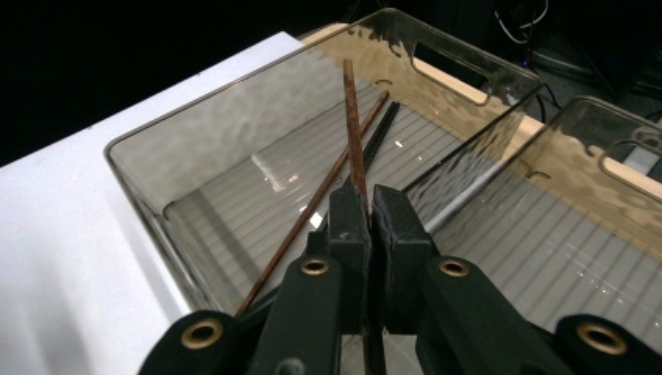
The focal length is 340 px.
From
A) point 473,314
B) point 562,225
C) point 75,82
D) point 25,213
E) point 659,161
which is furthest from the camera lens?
point 75,82

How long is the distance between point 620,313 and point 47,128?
67.1cm

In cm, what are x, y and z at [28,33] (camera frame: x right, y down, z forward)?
(-38.5, -19.9, 43.2)

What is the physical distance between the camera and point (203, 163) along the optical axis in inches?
10.91

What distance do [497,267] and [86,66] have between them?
1.957 ft

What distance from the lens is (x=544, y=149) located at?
0.254m

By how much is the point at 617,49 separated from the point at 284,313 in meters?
1.507

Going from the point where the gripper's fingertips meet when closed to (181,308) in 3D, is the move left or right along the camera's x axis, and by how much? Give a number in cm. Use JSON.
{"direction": "left", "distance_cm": 10.9}

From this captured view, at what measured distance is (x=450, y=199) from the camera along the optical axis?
25.7 centimetres

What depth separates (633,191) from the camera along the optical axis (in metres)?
0.227

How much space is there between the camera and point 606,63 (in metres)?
1.157

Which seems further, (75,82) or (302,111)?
(75,82)

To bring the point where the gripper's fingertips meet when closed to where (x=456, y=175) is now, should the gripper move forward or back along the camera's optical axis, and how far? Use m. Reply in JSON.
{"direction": "forward", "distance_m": 0.114}

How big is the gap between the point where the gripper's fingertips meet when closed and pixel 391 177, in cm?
17.5

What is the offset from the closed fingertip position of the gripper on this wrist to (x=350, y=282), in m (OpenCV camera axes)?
(-0.004, 0.013, -0.036)

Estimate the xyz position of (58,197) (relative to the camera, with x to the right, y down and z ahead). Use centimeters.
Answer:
(-23.7, 0.8, 29.3)

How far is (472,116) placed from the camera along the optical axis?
0.966 ft

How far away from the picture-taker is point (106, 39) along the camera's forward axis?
504 mm

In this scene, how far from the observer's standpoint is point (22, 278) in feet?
0.817

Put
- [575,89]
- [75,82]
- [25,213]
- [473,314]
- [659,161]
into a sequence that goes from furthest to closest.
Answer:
[575,89], [75,82], [25,213], [659,161], [473,314]

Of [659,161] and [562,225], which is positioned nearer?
[659,161]

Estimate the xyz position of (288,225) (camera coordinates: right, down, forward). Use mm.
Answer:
(-32, 28, 261)

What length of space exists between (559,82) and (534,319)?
4.675ft

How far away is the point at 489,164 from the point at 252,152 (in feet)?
0.658

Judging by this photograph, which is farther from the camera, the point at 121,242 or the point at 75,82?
the point at 75,82

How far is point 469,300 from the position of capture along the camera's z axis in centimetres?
6.0

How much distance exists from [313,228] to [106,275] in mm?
155
